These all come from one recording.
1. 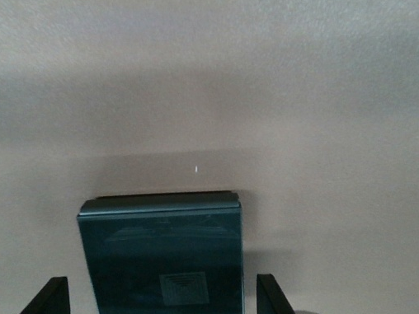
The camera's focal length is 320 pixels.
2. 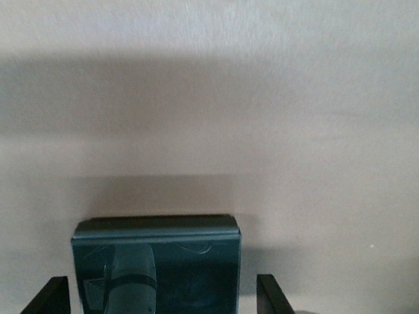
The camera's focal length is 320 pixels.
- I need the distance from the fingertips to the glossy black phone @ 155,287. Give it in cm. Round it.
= 3
